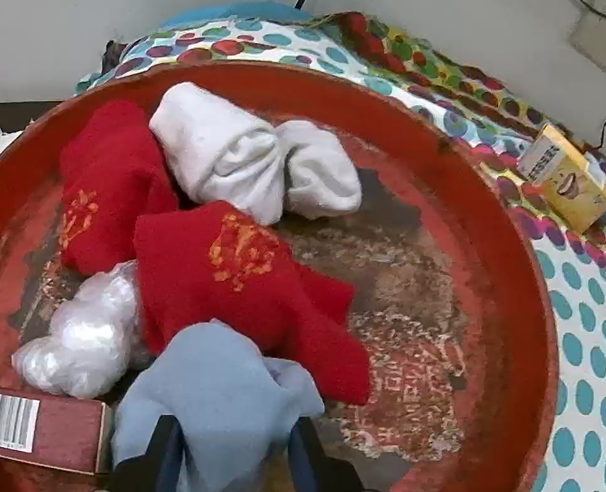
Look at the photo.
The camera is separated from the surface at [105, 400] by fourteen centimetres.
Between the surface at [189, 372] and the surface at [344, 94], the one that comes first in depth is the surface at [189, 372].
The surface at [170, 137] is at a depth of eighteen centimetres.
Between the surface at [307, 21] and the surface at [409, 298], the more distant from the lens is the surface at [307, 21].
